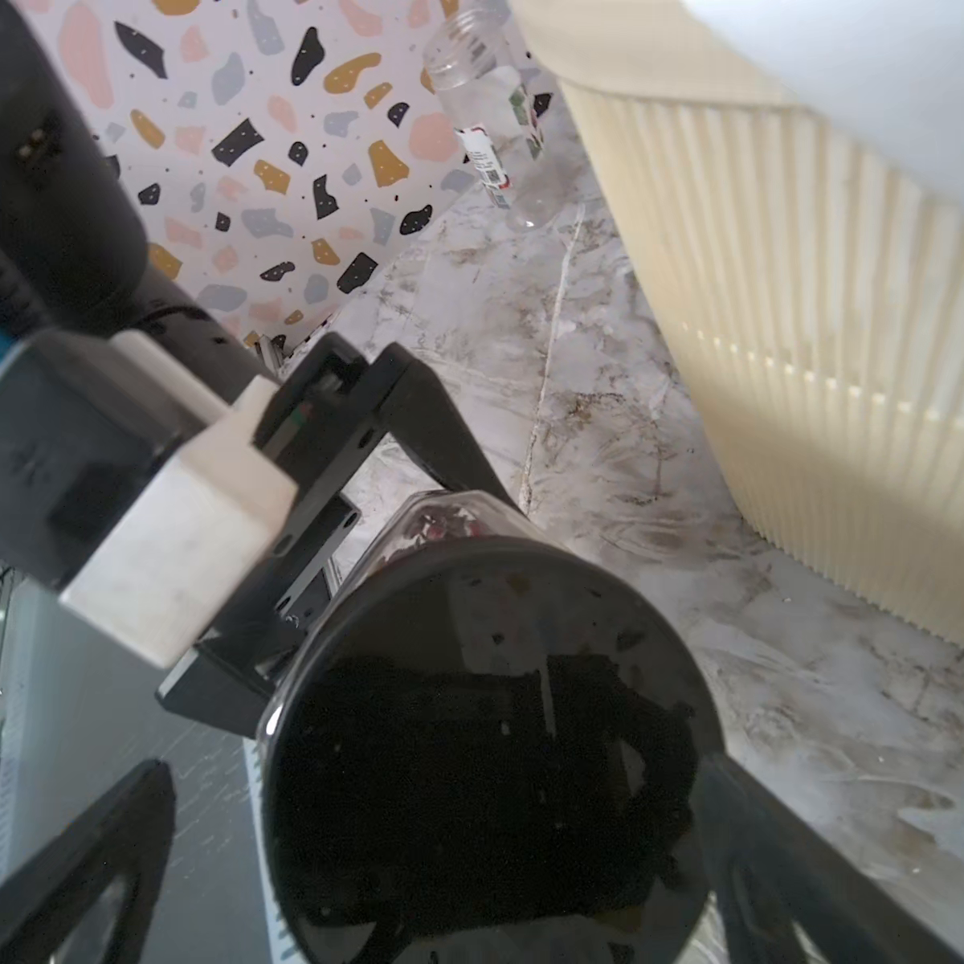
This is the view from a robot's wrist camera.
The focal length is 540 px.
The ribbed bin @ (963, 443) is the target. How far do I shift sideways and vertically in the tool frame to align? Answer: right by 4.9 inches, up by 1.5 inches
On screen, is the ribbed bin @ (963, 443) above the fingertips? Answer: yes
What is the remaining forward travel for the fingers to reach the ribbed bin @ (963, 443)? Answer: 2.2 inches
